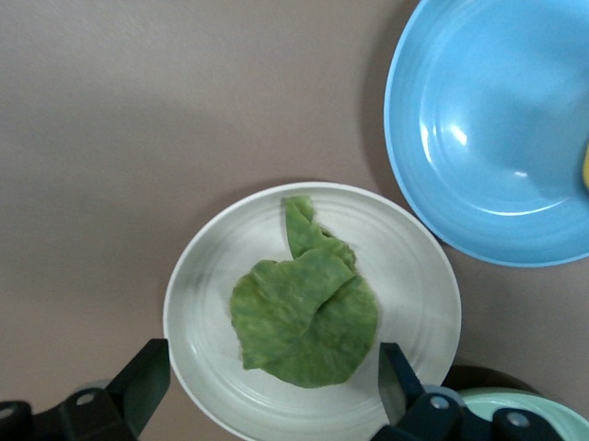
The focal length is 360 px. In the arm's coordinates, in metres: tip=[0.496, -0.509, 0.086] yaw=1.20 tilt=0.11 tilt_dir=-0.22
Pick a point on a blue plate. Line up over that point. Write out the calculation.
Blue plate: at (488, 94)
Going straight down, the gripper lands at: (279, 297)
Offset right in the image ~ 0.136 m
Offset up in the image ~ 0.128 m
Image right, in the arm's axes = (cos(yaw), sin(yaw)) = (cos(1.20), sin(1.20)) = (0.362, 0.932)
Image up, in the arm's axes = (-sin(yaw), cos(yaw)) = (-0.932, 0.362)
Move = offset right * image right + offset up * image up = 0.136 * (0.362, 0.932) + 0.128 * (-0.932, 0.362) = (-0.070, 0.173) m
New position = tip + move = (0.496, -0.509) + (-0.070, 0.173) = (0.426, -0.336) m
Distance to move = sqrt((-0.070)**2 + 0.173**2) = 0.187 m
Already lined up (within 0.02 m)? 0.187 >= 0.02, so no
